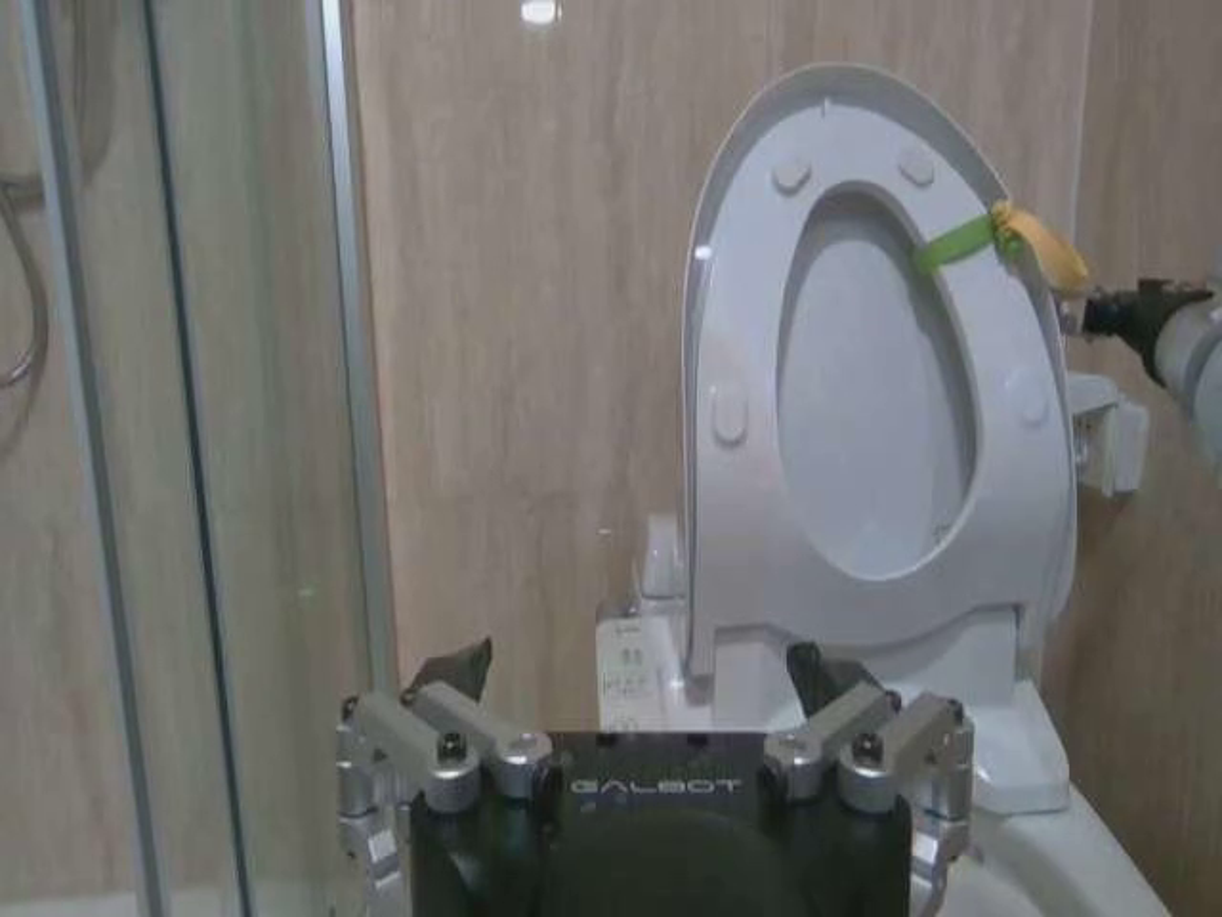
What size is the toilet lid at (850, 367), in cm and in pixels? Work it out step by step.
Actual size ≈ 36.1 cm
Edge pixels: (684, 372), (1060, 362)
Size in pixels = √((1060 - 684)² + (372 - 362)²) = 376 px
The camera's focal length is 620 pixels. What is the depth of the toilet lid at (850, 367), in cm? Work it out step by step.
Distance = focal length × actual size / size in pixels = 620 × 36.1 / 376 = 59.5 cm
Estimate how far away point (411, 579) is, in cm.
92.5
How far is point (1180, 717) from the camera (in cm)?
79.8
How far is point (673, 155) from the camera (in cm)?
86.6
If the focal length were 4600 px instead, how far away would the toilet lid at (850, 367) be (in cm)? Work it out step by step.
Distance = focal length × actual size / size in pixels = 4600 × 36.1 / 376 = 441.6 cm
